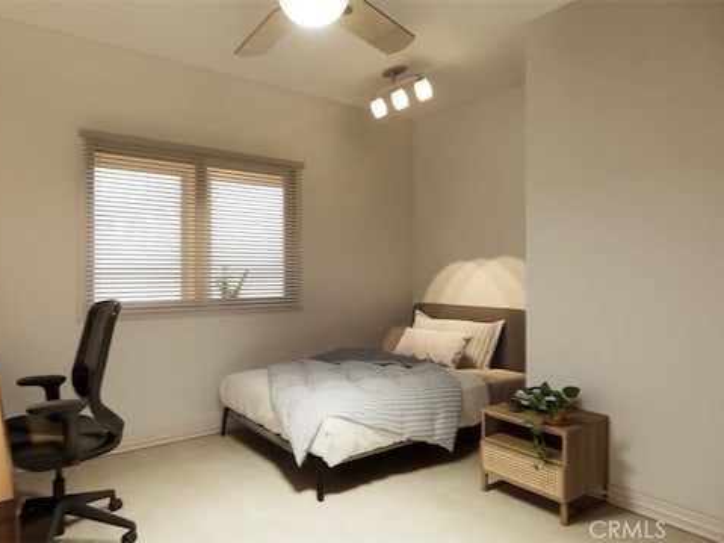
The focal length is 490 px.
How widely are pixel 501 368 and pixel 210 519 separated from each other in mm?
2504

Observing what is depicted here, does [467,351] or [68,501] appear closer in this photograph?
[68,501]

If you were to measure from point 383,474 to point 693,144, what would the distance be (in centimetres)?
239

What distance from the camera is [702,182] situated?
7.97 ft

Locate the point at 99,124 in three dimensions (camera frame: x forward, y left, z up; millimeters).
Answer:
(3166, 1782, 994)

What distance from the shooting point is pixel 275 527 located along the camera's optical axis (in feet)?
7.71

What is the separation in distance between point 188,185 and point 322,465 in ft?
7.25

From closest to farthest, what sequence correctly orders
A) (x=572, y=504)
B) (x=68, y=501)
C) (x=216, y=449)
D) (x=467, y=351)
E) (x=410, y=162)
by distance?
(x=68, y=501)
(x=572, y=504)
(x=216, y=449)
(x=467, y=351)
(x=410, y=162)

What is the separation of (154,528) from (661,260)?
278 centimetres

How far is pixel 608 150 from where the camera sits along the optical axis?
2.74 meters

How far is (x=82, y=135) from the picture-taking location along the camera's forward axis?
3068 mm

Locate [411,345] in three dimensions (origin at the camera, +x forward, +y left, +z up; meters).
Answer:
(4.09, -0.40, -0.61)

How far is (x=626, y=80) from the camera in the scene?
105 inches

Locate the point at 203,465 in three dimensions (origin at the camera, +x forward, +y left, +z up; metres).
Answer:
(3.06, 1.02, -1.24)

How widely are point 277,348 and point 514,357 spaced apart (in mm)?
1892

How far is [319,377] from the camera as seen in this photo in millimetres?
3144

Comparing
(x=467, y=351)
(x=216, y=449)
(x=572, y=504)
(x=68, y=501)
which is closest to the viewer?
(x=68, y=501)

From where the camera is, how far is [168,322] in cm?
346

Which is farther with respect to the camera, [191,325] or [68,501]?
[191,325]

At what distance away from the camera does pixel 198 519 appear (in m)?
2.38

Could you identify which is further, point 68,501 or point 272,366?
point 272,366

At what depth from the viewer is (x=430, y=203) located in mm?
4898

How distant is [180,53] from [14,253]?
1.75 meters
